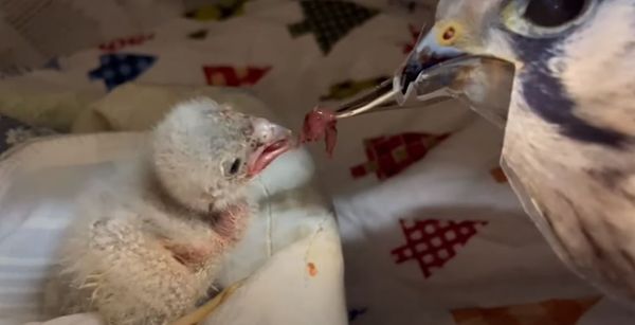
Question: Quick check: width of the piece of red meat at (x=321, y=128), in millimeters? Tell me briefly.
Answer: Around 13 millimetres, I'd say.

